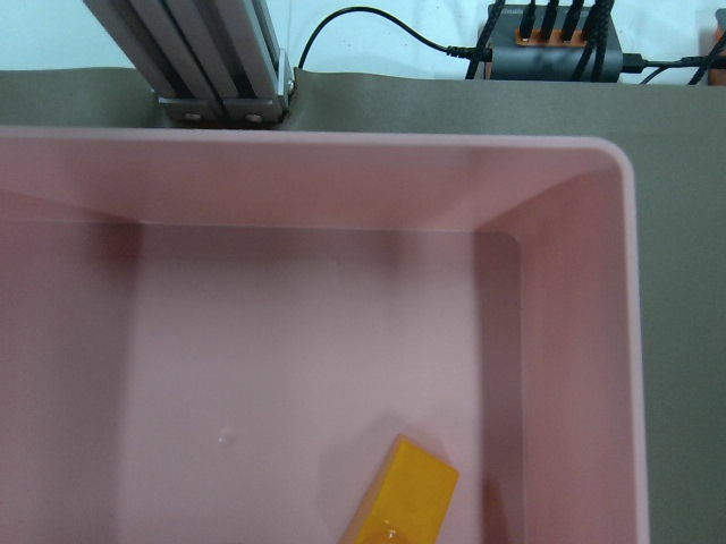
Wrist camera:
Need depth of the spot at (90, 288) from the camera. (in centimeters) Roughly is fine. Approximately 28 centimeters.
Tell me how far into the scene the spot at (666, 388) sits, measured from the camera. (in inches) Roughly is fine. It's about 11 inches away.
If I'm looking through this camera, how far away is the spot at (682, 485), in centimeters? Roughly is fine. It's 26 centimeters away.
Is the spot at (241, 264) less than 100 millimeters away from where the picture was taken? no
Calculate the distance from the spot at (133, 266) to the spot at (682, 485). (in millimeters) I'd say 304 millimeters.
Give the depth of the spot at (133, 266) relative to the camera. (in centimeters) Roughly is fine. That's 28 centimeters.
